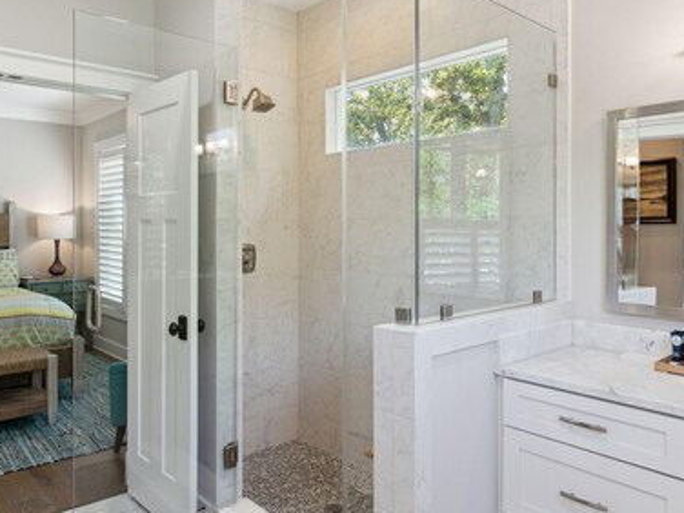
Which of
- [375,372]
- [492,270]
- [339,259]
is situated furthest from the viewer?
[339,259]

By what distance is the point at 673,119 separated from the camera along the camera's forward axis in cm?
217

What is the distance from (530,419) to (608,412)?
256 millimetres

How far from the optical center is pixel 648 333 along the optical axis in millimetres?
2265

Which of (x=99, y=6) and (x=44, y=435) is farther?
(x=44, y=435)

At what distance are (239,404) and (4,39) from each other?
206 cm

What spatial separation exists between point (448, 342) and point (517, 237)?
76cm

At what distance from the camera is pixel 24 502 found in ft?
8.88

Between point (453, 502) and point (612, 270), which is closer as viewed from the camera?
point (453, 502)

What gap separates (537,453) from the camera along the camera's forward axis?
193 cm

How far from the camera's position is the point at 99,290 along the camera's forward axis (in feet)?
7.83

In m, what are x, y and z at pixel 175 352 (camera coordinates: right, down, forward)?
(-0.77, 0.44, 2.44)

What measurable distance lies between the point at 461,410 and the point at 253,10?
2.70m

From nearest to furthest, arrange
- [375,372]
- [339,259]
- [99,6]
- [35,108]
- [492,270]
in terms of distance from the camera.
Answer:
[375,372] < [492,270] < [99,6] < [339,259] < [35,108]

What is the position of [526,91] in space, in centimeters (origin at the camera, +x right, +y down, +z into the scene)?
(76, -69, 237)

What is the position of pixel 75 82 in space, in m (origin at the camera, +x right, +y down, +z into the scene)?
(-1.08, -0.71, 2.08)

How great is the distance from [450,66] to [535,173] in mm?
659

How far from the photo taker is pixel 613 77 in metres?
2.31

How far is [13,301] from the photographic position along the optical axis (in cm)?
425

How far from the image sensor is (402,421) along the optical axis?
1.72 meters

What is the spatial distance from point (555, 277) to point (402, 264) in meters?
0.76

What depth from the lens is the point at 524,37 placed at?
7.75 feet
